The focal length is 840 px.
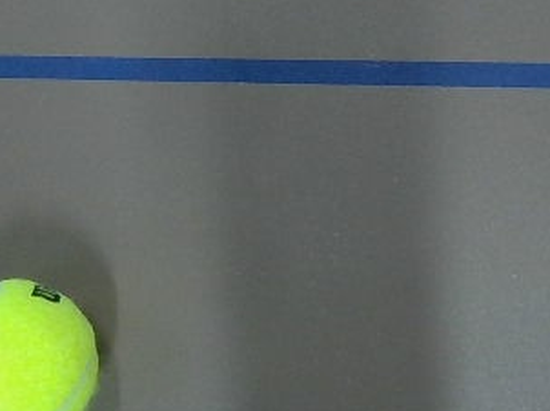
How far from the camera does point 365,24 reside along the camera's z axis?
33.6 centimetres

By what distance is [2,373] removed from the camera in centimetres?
32.9

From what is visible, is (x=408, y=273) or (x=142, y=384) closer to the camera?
(x=408, y=273)

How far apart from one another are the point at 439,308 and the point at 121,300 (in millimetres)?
137

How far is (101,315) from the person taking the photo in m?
0.38

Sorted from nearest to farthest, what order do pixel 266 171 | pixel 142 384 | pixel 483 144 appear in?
pixel 483 144, pixel 266 171, pixel 142 384

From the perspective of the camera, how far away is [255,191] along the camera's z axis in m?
0.36

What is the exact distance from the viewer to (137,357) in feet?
1.25

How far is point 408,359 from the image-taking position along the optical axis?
351 millimetres

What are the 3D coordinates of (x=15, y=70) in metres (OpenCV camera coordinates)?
(-0.111, -0.059, 0.375)

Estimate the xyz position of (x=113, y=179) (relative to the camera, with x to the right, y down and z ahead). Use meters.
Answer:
(-0.068, -0.012, 0.372)

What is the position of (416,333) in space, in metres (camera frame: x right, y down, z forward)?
(0.058, 0.053, 0.348)

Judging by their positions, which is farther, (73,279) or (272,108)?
(73,279)

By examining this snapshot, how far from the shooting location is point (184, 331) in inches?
14.70

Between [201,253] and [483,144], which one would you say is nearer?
[483,144]

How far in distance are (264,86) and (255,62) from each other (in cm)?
1.1

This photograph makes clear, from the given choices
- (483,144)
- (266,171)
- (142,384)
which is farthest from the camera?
(142,384)

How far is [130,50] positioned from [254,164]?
7.2 centimetres

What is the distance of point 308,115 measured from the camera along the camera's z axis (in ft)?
1.14

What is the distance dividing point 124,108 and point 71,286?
82mm

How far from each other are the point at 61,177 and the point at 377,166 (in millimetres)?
138

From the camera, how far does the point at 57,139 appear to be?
0.38 meters

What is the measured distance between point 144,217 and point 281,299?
0.224 feet
